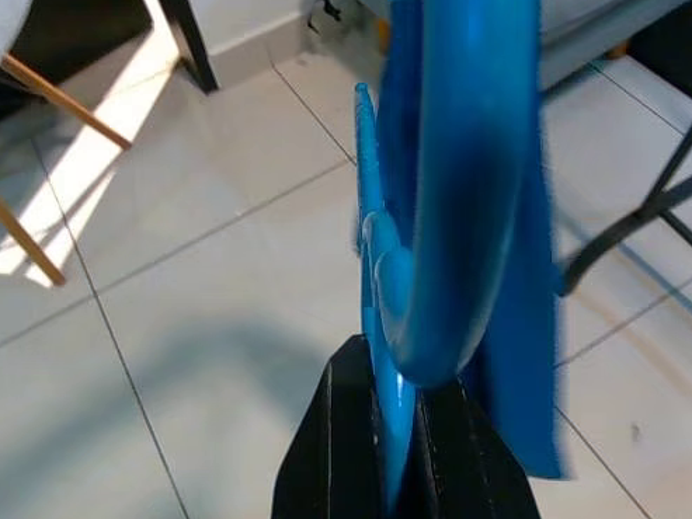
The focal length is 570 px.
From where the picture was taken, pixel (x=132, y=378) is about 38 in away.
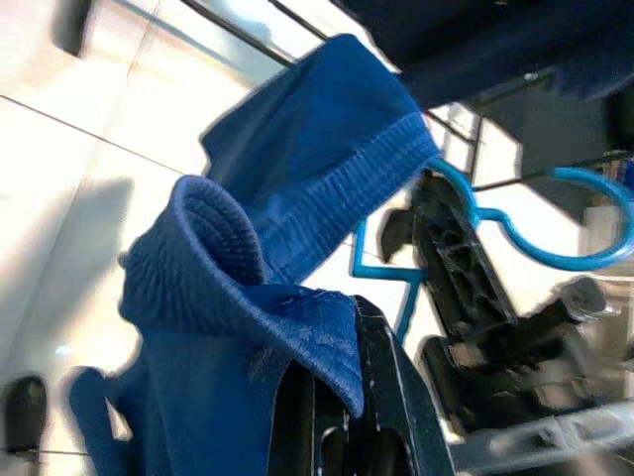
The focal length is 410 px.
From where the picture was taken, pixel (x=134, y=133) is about 31 in away.
